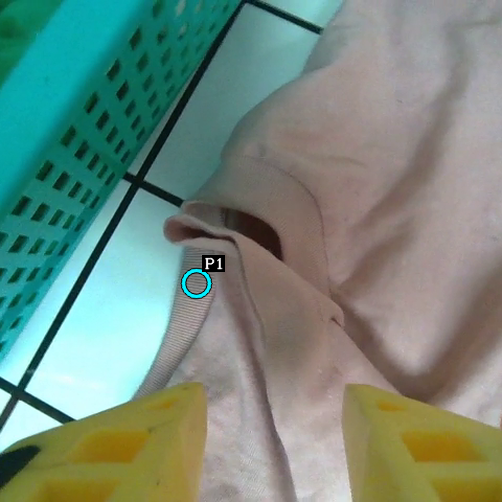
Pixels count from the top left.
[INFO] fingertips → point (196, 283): 87 millimeters
